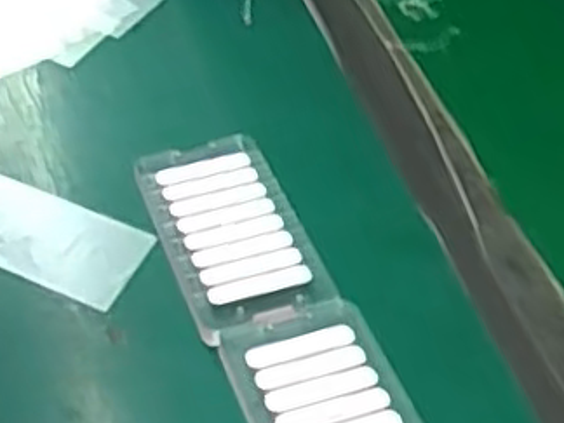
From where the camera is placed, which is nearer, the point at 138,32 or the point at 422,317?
the point at 422,317

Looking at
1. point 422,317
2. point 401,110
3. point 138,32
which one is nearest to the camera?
point 422,317

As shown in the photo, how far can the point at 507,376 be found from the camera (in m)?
0.514

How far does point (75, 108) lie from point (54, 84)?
2.5 centimetres

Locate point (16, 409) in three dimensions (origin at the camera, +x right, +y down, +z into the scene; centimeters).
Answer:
(-12.0, 9.0, 46.9)

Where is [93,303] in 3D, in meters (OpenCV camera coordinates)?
(-0.092, 0.045, 0.511)

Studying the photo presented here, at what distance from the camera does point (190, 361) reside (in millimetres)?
488

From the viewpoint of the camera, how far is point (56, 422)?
18.33 inches

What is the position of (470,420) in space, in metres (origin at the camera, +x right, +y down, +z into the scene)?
(0.085, 0.096, 0.505)

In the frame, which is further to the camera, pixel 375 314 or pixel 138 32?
pixel 138 32

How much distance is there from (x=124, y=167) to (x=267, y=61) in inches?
5.28

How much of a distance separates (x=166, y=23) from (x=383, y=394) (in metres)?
0.310

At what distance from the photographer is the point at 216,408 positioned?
1.542ft

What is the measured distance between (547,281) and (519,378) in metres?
0.053

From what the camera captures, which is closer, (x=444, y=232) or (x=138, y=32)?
(x=444, y=232)

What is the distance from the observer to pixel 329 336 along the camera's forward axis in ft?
1.621

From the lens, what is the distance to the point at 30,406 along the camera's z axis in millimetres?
470

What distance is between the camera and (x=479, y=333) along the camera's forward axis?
533 millimetres

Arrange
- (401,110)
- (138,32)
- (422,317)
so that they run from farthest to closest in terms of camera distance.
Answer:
(138,32) → (401,110) → (422,317)

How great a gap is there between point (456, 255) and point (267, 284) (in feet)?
0.339

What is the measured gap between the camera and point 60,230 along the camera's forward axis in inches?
21.24

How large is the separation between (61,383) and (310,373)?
0.372ft

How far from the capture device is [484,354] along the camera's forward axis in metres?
0.525
